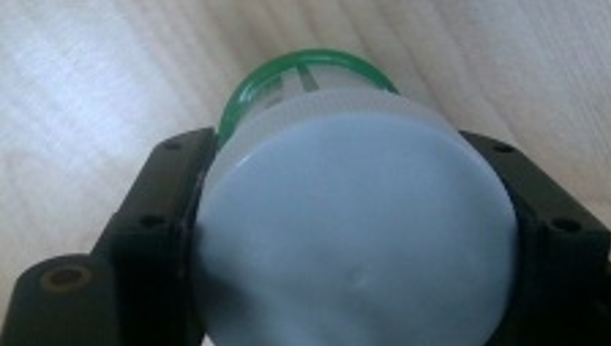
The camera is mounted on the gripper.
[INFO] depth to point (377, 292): 77 millimetres
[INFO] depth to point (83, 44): 143 millimetres
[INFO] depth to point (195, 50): 147 millimetres
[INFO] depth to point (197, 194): 88 millimetres
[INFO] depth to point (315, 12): 147 millimetres
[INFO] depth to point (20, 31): 140 millimetres
